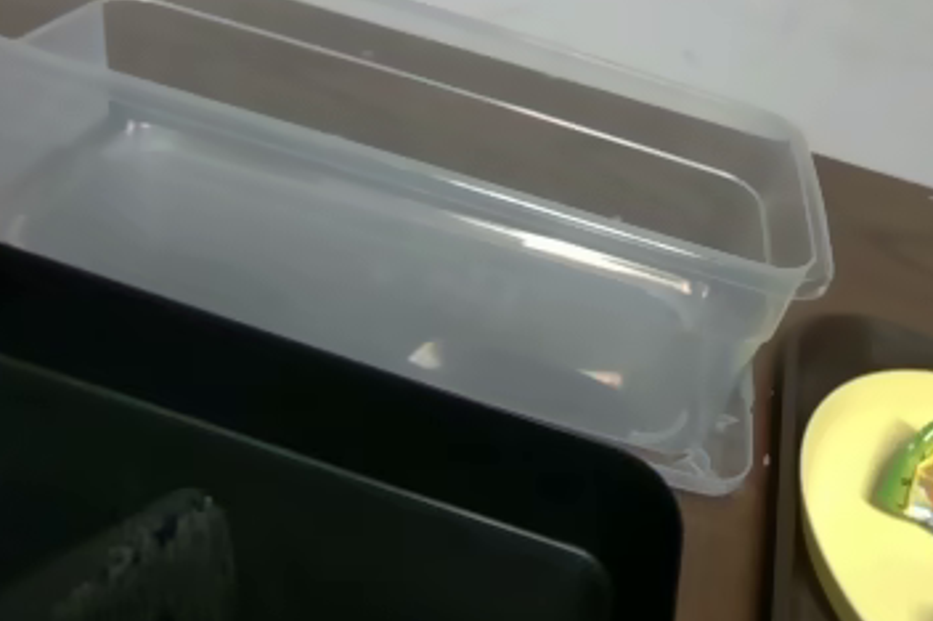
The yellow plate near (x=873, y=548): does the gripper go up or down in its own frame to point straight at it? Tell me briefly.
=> Move down.
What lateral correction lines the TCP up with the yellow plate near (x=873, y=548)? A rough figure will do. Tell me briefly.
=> My estimate is 11 centimetres right.
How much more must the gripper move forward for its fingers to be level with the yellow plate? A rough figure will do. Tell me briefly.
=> Looks like 16 centimetres.
